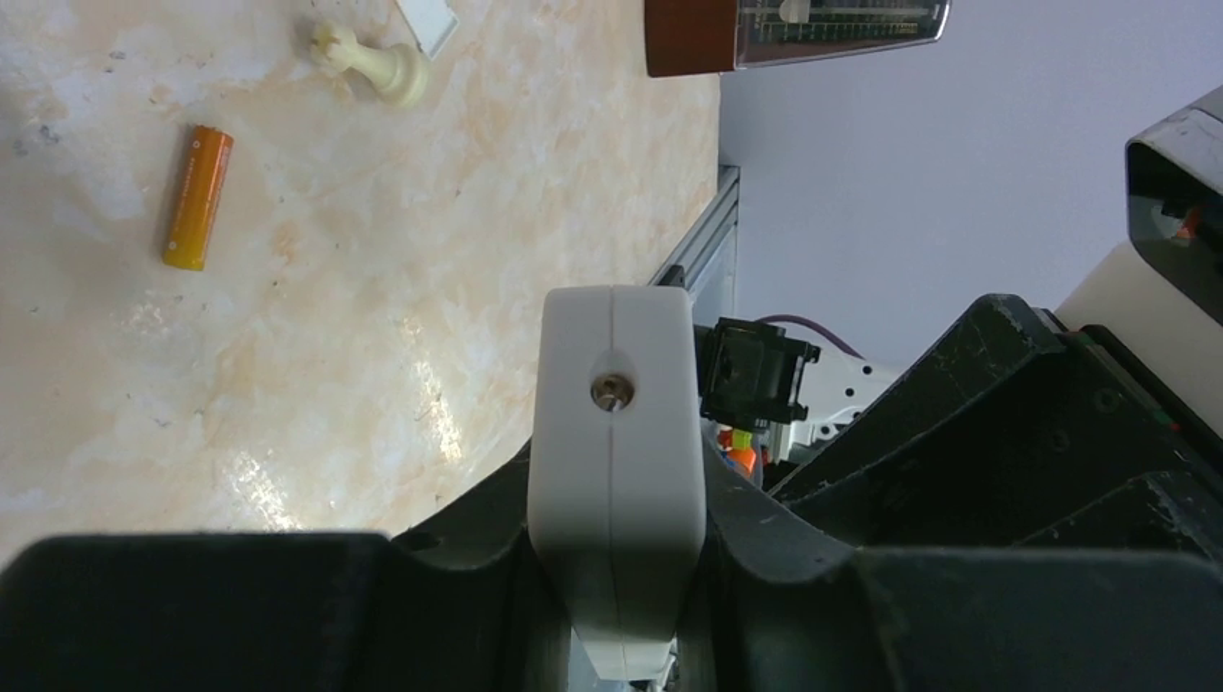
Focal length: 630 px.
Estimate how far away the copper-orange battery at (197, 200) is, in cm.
18.7
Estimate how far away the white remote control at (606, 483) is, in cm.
7.6
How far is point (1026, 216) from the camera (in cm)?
65.0
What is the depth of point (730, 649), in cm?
6.4
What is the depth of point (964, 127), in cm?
62.6
